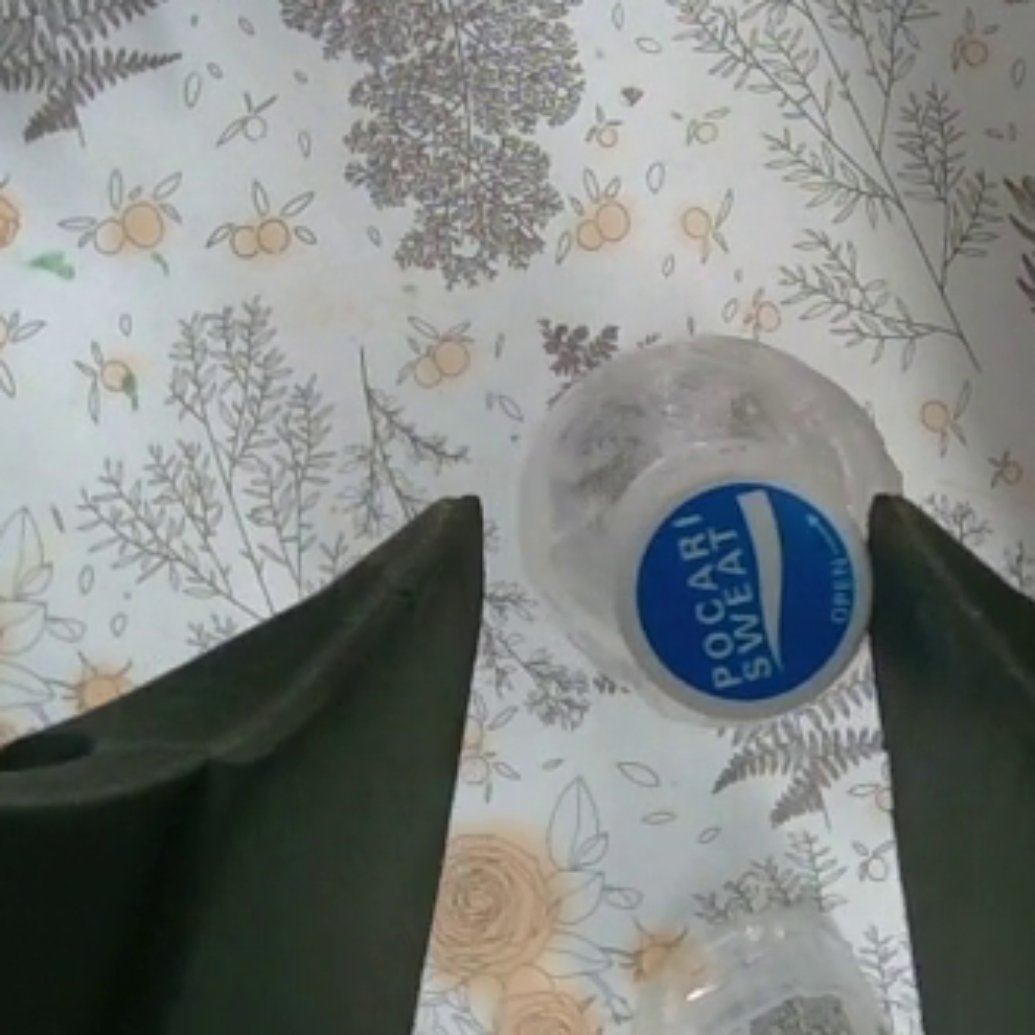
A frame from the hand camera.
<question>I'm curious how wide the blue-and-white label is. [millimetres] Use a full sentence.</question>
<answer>The real width of the blue-and-white label is roughly 24 mm.</answer>
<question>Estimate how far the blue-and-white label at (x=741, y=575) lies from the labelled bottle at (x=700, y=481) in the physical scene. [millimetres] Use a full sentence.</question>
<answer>The vector from the labelled bottle at (x=700, y=481) to the blue-and-white label at (x=741, y=575) has a length of 11 mm.</answer>
